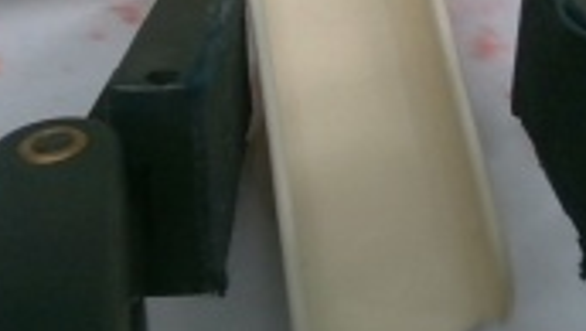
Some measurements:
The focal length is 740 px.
measured depth of the surface at (x=274, y=168) (centimeters) = 10.3
depth at the surface at (x=264, y=216) (centimeters) = 10.6
range to the surface at (x=359, y=274) (centimeters) = 10.3
the surface at (x=454, y=247) camera depth (centimeters) = 10.7
viewer distance to the surface at (x=321, y=90) (centimeters) = 10.6
depth at the surface at (x=15, y=90) (centimeters) = 11.7
the surface at (x=294, y=155) camera range (centimeters) = 10.5
distance the surface at (x=359, y=274) to the surface at (x=294, y=155) (centimeters) = 1.9
